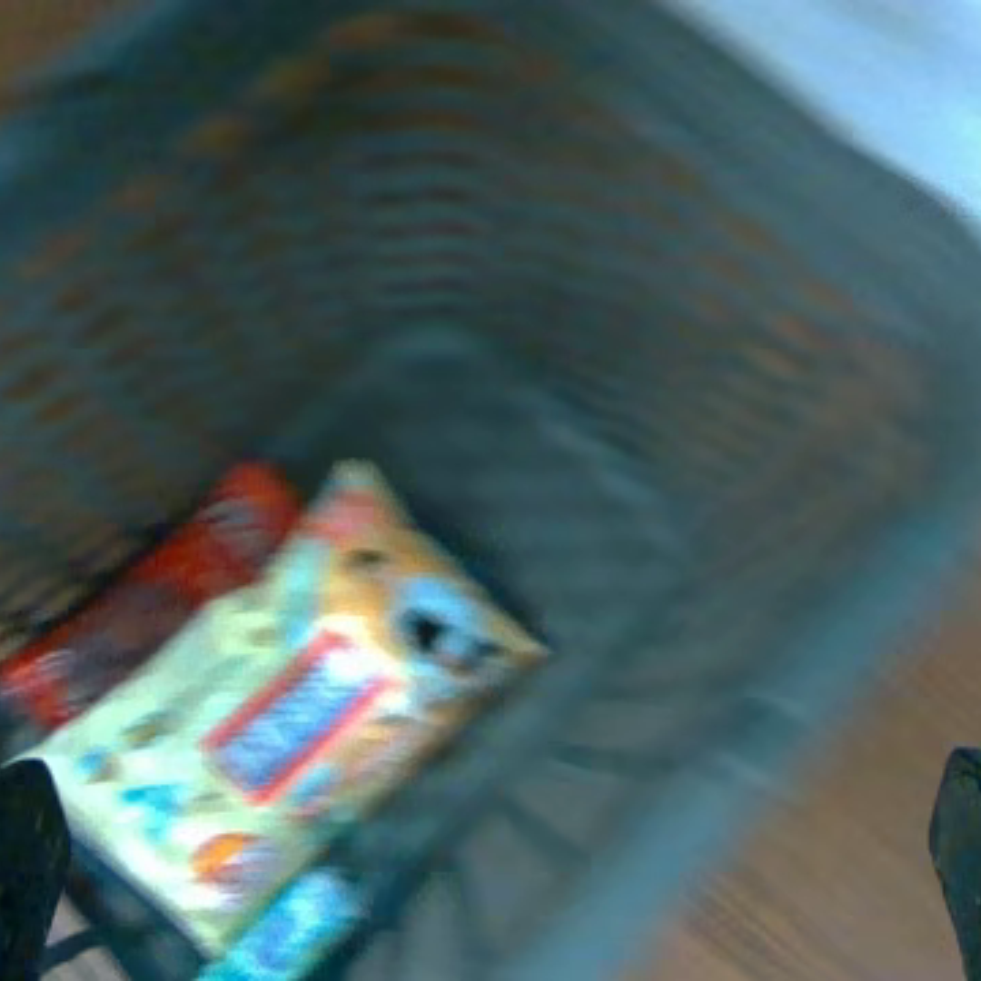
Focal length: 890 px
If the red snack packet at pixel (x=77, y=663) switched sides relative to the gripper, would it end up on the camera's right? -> yes
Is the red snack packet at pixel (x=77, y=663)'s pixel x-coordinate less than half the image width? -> yes
